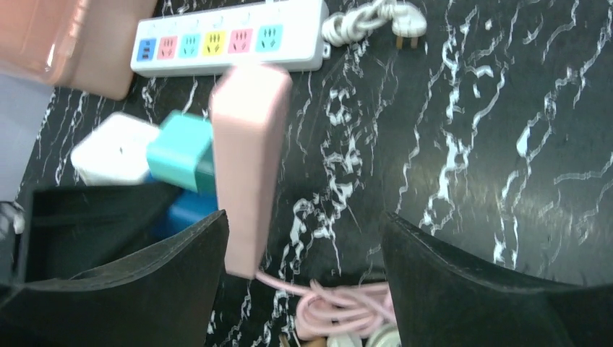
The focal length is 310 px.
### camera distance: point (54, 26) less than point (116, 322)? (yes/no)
no

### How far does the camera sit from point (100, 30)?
16.8 in

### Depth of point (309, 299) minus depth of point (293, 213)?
-2.7 in

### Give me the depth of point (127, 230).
7.3 in

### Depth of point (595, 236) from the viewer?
10.0 in

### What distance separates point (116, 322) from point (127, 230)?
5.6 in

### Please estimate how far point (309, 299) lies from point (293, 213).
4.0 in

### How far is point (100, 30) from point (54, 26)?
2.1 in

